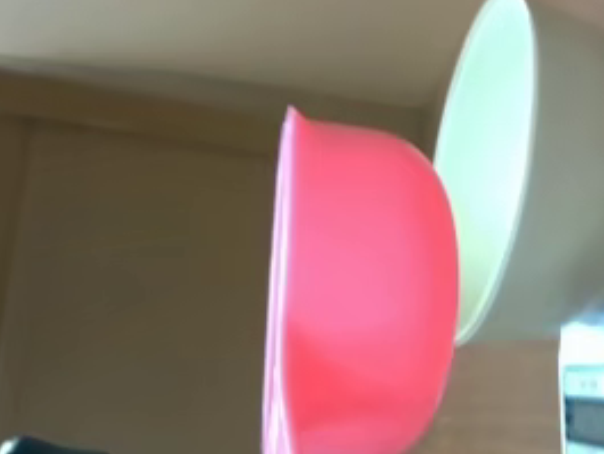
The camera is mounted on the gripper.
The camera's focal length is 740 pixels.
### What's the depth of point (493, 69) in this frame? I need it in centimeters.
I'd say 39.6cm.

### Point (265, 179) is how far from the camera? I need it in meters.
The depth is 1.155m.

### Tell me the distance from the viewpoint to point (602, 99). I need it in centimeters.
About 28.7cm.

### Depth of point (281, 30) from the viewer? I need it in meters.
About 0.971m from the camera.

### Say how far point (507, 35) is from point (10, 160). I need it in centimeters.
I get 98.3cm.

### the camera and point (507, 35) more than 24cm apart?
Yep

